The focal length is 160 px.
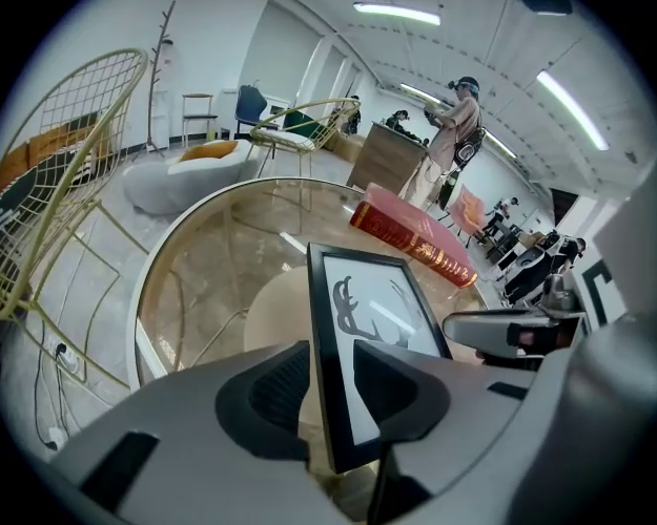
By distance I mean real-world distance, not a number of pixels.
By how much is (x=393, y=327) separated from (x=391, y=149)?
4.493ft

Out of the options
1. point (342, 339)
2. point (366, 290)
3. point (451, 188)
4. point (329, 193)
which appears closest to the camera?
point (342, 339)

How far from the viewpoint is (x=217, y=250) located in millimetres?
233

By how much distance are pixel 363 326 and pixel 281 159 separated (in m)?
2.310

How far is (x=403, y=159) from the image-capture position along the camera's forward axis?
102.3 cm

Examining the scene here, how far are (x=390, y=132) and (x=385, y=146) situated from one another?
0.375 feet

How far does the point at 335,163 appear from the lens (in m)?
2.657

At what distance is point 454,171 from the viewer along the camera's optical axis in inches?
41.91

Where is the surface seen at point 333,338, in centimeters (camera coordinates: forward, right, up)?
(10.8, 0.4, -5.5)

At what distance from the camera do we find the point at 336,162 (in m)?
2.738

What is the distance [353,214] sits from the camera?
0.251 metres

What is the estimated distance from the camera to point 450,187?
1164mm

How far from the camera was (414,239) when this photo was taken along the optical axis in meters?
0.241

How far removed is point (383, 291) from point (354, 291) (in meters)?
0.029

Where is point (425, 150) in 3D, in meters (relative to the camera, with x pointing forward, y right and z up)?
(0.910, 0.707, 0.820)

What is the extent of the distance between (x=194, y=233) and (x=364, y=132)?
5.433m

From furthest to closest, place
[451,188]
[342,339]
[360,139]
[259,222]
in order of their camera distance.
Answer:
[360,139] > [451,188] > [259,222] > [342,339]

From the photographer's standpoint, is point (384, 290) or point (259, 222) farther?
point (259, 222)

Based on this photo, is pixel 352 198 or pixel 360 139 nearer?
pixel 352 198

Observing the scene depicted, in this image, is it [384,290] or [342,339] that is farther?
[384,290]

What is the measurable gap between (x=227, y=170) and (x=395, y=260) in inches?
33.29

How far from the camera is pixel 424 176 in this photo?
1.174 meters

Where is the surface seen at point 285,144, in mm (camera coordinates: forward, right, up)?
(552, -178, 488)
